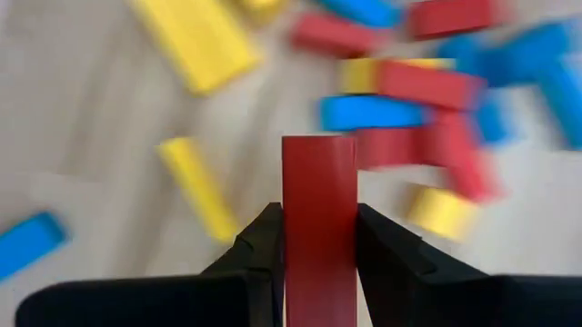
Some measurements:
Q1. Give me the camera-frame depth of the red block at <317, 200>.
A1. ~9.0cm

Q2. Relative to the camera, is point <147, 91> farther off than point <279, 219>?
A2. yes

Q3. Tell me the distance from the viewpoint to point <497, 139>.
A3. ~23.3cm

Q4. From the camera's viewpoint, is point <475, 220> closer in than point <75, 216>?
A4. no

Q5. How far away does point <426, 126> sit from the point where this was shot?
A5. ~22.0cm

